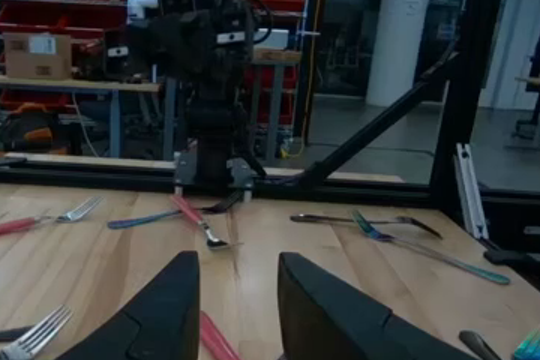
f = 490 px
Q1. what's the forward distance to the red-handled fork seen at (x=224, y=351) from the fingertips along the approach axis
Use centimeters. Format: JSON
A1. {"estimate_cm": 23}

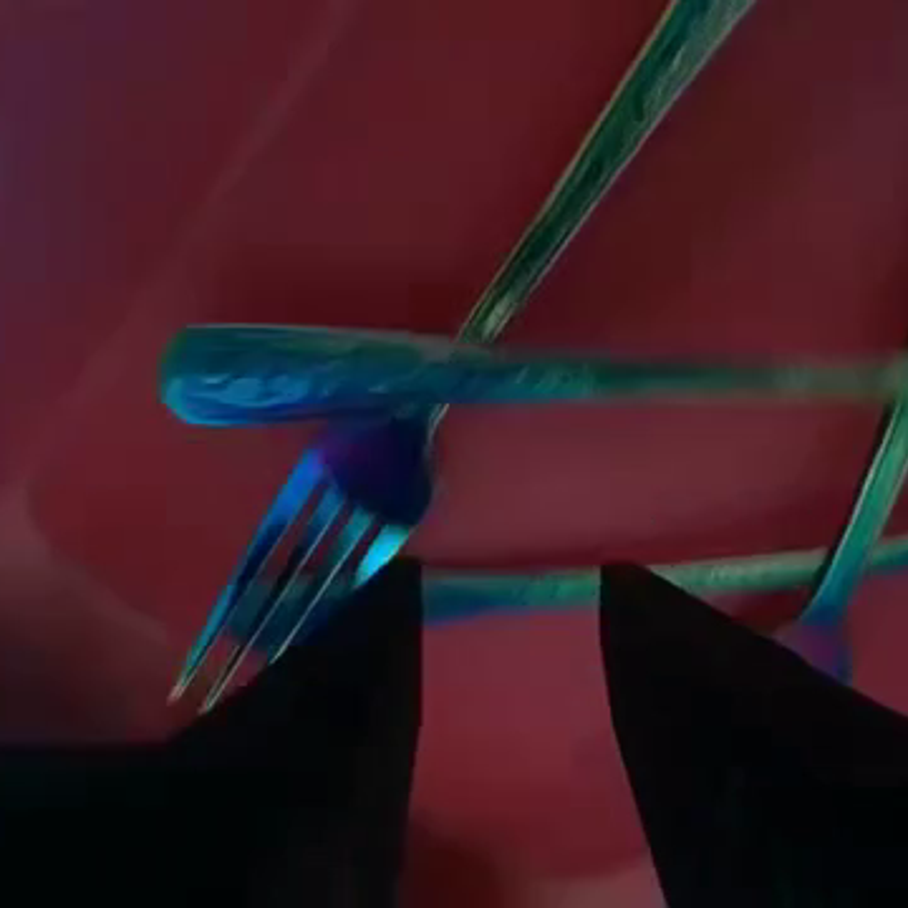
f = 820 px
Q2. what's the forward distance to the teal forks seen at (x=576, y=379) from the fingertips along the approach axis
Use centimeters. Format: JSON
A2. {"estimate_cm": 4}

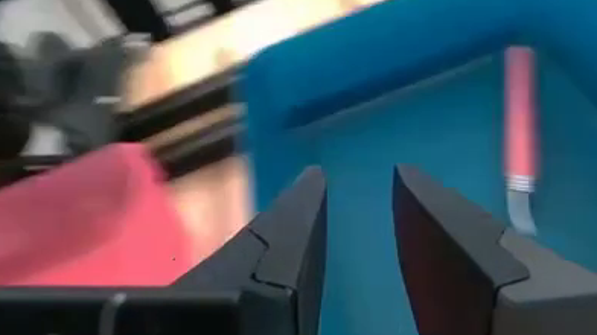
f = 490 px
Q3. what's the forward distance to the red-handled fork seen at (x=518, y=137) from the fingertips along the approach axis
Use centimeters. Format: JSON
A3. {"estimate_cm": 13}

